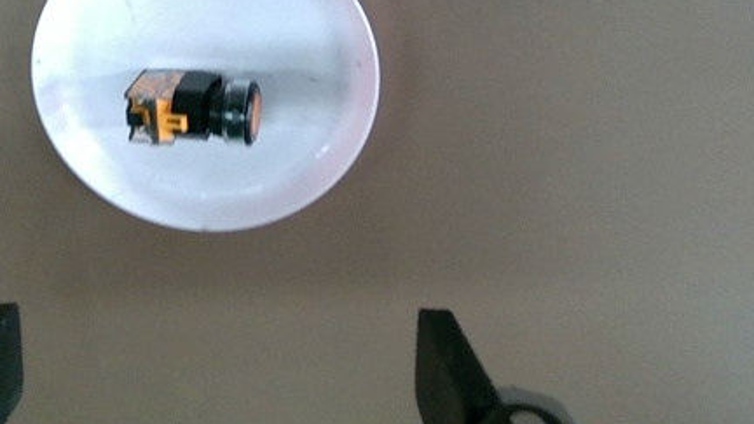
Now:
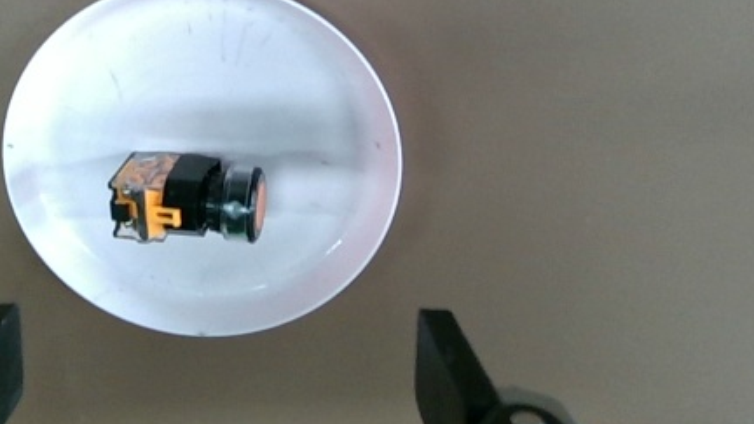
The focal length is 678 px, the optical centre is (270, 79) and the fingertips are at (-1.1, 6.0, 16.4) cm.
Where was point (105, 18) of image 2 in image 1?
out of view
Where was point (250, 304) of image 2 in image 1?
[247, 203]
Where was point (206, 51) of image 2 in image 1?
out of view
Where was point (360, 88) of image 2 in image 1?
[344, 14]
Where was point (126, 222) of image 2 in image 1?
[140, 127]
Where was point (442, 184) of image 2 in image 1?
[416, 101]
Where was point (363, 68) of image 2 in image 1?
out of view
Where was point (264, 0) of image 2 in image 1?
out of view
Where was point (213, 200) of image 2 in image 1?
[215, 108]
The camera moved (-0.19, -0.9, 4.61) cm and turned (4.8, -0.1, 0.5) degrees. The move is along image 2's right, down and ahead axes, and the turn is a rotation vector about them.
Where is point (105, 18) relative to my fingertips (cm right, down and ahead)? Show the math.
Match in image 1: out of view, so can't triangulate
Estimated depth ~ 29.8 cm
Right of the camera = (x - centre x) * depth / focal length = (105 - 270) * 29.8 / 678 = -7.3 cm
Down from the camera = (y - centre y) * depth / focal length = (18 - 79) * 29.8 / 678 = -2.7 cm
From the fingertips = (right, down, depth) - fingertips = (-7.3, -2.7, 29.8) - (-1.1, 6.0, 16.4) = (-6.2, -8.7, 13.4) cm
Between the fingers? no
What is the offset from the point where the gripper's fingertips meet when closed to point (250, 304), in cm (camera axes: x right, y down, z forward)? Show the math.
Match in image 1: (247, 203)
Lens distortion: small
With the camera's turn undone = (247, 203) rotated by (-4.8, 0.1, -0.5) degrees = (249, 263)
Disparity in y = 263 - 304 = -41 px
Pixels from centre = 263 - 79 = 184 px
Depth = (focal length * move down - pixels from centre * move ahead) / disparity = (678 * (-0.9) - 184 * 4.61) / (-41) = (-610.2 - 848.24) / (-41) = -1458.44 / (-41) = 35.6 cm
Right of the camera = (x - centre x) * depth / focal length = (250 - 270) * 35.6 / 678 = -1.1 cm
Down from the camera = (y - centre y) * depth / focal length = (304 - 79) * 35.6 / 678 = 11.8 cm
From the fingertips = (right, down, depth) - fingertips = (-1.1, 11.8, 35.6) - (-1.1, 6.0, 16.4) = (0.0, 5.8, 19.2) cm
Between the fingers? no
